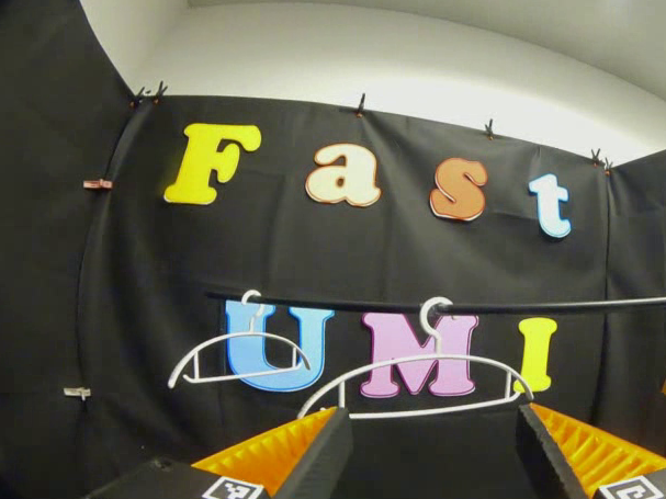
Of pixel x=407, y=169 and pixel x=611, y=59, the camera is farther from pixel x=611, y=59.
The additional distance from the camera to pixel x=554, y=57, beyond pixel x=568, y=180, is 0.56 metres.
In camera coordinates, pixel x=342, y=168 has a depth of 1.12 metres.
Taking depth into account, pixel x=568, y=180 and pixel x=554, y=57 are 1.39 metres apart.
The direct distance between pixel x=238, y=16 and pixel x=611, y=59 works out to 2.58 metres.
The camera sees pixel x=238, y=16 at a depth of 1.77 metres.
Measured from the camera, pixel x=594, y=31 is 1.37 metres away.
